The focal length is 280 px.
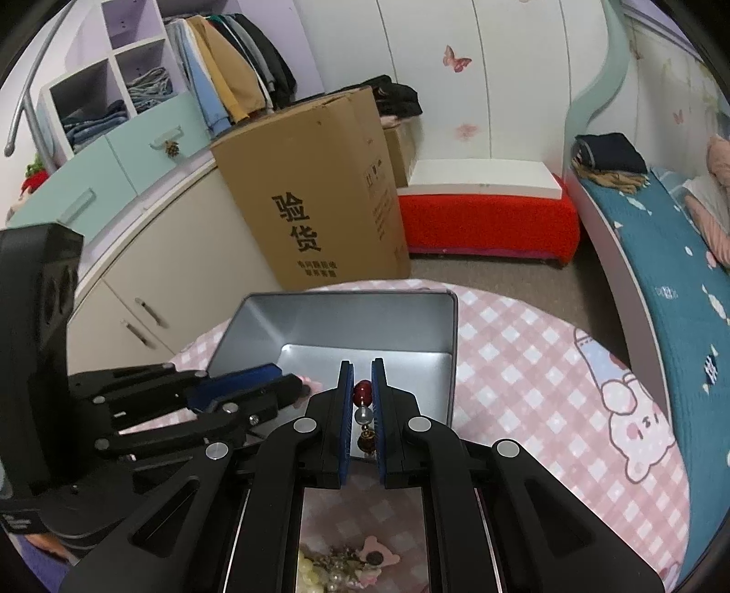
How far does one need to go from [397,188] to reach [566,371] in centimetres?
106.5

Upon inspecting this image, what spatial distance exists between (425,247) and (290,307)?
1118 mm

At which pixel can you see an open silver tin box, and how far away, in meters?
[320, 319], 0.196 meters

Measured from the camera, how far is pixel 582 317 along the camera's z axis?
2.880 feet

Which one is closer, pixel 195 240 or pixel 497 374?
pixel 497 374

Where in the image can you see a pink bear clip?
(377, 554)

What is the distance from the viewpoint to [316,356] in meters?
0.22

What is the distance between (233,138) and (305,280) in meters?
0.58

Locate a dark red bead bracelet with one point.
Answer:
[364, 408]

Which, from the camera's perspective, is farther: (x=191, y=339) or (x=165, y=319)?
(x=191, y=339)

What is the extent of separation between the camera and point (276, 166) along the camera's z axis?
69.1 centimetres

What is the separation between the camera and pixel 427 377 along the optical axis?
7.45 inches

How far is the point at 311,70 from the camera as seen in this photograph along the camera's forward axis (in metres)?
0.96

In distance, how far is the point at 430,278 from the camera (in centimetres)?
124.2

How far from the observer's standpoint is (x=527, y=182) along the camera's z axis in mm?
908

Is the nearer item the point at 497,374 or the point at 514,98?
the point at 497,374

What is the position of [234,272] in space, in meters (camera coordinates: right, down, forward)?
(-0.434, -0.111, 0.909)

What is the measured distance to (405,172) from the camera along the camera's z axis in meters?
1.03

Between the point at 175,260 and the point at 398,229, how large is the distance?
780mm

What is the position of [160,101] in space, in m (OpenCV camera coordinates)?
(-0.685, -0.697, 0.592)
